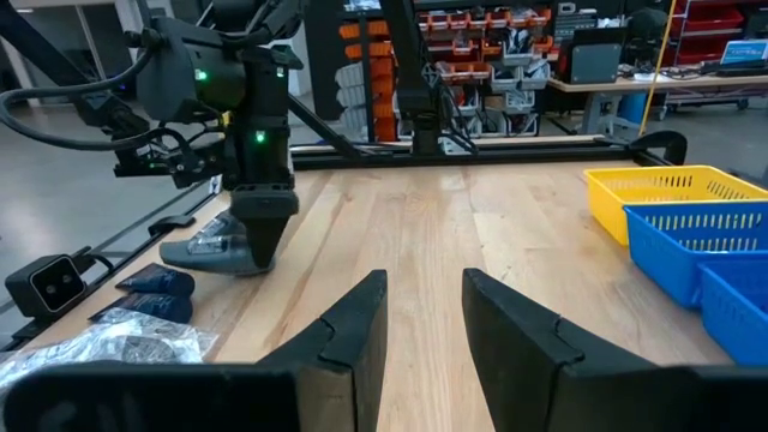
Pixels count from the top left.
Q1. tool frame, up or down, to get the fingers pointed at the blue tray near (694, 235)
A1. down

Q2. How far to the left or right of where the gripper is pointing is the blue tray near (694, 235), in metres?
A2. right 0.302 metres

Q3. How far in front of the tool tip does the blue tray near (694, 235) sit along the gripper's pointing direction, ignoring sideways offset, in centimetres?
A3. 26.3 centimetres

